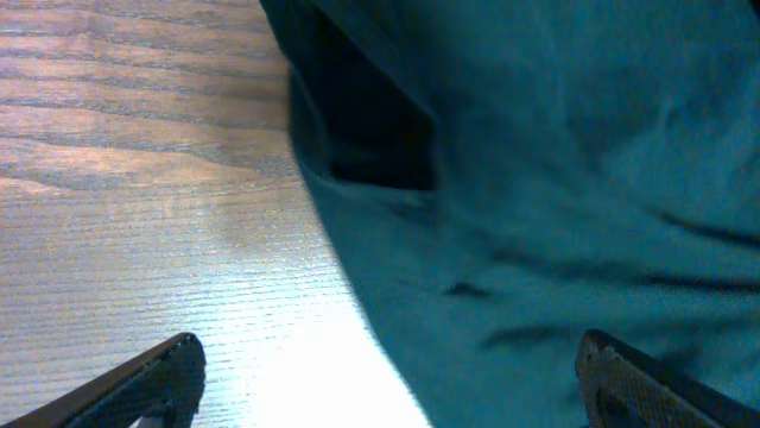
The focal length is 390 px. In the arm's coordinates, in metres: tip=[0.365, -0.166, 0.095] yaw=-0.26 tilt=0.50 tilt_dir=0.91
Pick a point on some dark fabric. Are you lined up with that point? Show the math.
Dark fabric: at (526, 131)
Where the gripper would land: (338, 279)
Offset right in the picture: about 0.102 m
Offset up in the picture: about 0.080 m
Picture right, in the arm's axes = (cos(yaw), sin(yaw)) = (cos(-0.26), sin(-0.26)) = (0.966, -0.257)
Picture up, in the arm's axes = (-sin(yaw), cos(yaw)) = (0.257, 0.966)
Move = offset right * picture right + offset up * picture up = 0.102 * (0.966, -0.257) + 0.080 * (0.257, 0.966) = (0.119, 0.051) m
Target = tip + move = (0.365, -0.166) + (0.119, 0.051) = (0.484, -0.115) m
Distance to move = sqrt(0.119^2 + 0.051^2) = 0.129 m
Lined up (within 0.02 m)? 0.129 >= 0.02, so no
